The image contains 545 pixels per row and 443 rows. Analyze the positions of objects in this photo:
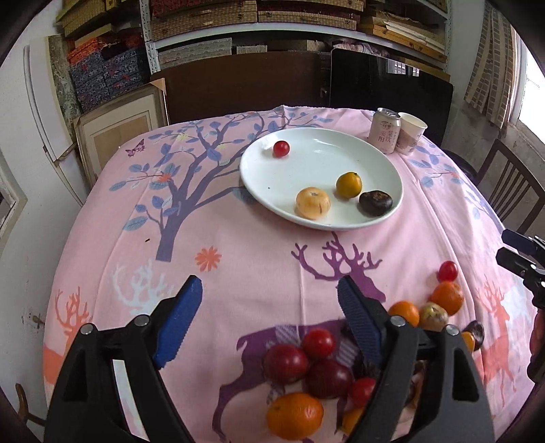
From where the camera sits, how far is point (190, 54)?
75.9 cm

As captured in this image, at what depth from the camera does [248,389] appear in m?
0.149

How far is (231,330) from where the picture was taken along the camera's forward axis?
0.186 meters

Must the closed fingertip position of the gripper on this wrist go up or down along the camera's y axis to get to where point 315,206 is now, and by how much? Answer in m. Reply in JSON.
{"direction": "up", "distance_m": 0.056}

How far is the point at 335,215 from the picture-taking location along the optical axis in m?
0.269

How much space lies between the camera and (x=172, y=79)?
2.630ft

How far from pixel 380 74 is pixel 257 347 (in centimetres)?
288.4

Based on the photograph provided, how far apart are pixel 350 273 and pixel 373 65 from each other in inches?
108.05

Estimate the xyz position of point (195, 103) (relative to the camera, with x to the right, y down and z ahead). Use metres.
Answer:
(-0.389, -0.632, 0.916)

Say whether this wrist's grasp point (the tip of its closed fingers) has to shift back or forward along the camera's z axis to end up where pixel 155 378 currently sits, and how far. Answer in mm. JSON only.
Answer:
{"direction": "back", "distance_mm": 86}

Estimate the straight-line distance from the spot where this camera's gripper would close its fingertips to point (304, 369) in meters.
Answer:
0.088

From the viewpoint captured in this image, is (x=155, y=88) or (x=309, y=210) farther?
(x=155, y=88)

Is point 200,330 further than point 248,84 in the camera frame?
No

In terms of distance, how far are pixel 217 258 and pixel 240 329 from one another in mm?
87

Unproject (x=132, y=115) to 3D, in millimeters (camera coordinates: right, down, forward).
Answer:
(-729, -583, 825)

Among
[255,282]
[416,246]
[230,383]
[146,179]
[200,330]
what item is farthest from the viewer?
[146,179]

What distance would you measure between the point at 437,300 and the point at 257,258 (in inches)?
8.62

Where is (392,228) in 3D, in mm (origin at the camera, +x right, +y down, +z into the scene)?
(174, 5, 261)

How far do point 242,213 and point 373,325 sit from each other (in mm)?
231

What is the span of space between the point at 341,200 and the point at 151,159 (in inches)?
15.35

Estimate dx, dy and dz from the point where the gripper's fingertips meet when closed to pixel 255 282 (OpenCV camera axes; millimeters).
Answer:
(-15, 27, 88)

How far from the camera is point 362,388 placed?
118mm

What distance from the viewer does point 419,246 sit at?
0.786ft

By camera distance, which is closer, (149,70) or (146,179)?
(146,179)

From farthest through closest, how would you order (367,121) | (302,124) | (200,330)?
(367,121) → (302,124) → (200,330)

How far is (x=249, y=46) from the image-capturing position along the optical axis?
2.596 ft

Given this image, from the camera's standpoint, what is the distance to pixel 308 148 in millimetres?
376
